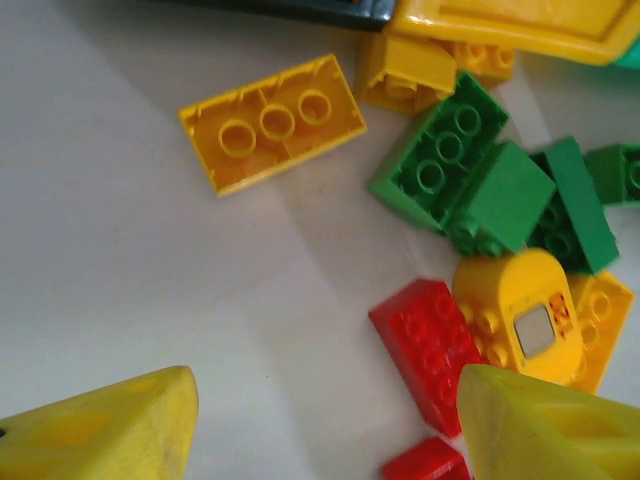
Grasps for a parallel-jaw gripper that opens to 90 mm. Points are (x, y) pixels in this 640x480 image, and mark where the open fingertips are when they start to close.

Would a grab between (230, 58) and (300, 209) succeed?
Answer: Yes

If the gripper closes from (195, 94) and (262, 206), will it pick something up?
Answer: Yes

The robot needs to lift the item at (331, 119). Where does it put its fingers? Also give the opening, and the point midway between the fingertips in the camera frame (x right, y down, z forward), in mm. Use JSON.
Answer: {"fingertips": [[239, 71], [298, 196]], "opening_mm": 55, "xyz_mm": [-21, -42, 159]}

